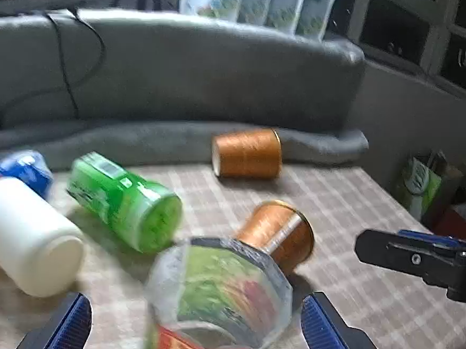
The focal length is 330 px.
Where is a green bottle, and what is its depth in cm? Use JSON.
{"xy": [144, 214], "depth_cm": 27.1}
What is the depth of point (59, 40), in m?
0.34
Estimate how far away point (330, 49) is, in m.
0.47
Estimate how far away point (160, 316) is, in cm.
14.9
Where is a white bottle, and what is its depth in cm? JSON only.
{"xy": [35, 245], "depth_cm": 21.2}
